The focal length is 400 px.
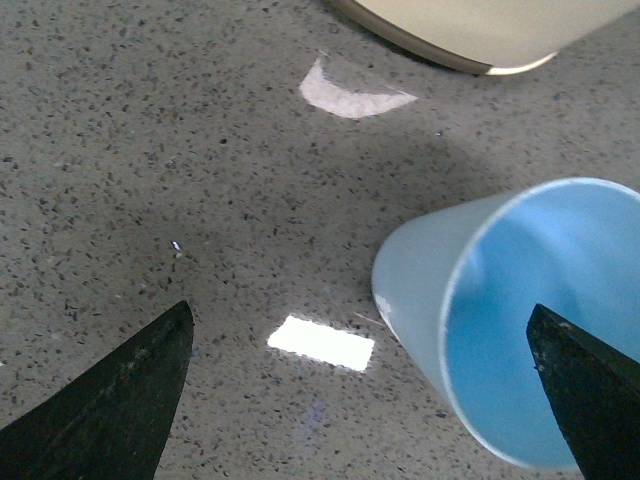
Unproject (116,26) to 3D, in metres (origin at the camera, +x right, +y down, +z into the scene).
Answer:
(-0.078, -0.084, 0.152)

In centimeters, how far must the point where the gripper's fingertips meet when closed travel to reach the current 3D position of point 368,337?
8.0

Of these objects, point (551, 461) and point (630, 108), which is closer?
point (551, 461)

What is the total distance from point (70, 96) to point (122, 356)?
11.9 centimetres

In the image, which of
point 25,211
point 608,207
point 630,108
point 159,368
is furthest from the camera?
point 630,108

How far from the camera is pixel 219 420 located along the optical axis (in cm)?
16.5

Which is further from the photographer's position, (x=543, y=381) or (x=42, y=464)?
(x=543, y=381)

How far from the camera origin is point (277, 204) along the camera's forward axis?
6.60 inches

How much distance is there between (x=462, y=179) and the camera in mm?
186

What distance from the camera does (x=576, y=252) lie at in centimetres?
13.7

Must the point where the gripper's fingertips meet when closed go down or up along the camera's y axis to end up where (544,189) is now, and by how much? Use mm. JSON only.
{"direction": "up", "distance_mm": 36}

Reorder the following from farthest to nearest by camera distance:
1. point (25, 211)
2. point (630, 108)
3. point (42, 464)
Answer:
point (630, 108) > point (25, 211) > point (42, 464)

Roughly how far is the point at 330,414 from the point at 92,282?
0.113m

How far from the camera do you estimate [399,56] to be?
0.178m

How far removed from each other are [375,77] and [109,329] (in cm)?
15.2

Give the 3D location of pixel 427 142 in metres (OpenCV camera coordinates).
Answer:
(0.049, -0.047, 0.182)

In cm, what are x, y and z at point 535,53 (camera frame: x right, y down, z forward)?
(8.5, -7.6, 15.5)

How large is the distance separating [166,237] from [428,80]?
0.440 feet

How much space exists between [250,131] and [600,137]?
0.177 meters

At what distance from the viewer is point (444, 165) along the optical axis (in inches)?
7.25

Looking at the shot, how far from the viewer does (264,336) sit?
0.551ft

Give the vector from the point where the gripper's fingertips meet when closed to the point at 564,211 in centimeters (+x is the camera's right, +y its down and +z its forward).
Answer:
(6.9, -3.2, 2.4)

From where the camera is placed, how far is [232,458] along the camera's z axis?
0.167 m

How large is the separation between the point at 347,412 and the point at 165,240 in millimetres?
108

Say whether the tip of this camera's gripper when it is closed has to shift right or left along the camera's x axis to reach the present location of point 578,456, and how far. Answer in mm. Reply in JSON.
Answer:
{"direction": "right", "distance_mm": 46}

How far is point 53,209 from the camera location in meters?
0.149

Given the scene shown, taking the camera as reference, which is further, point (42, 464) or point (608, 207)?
point (608, 207)
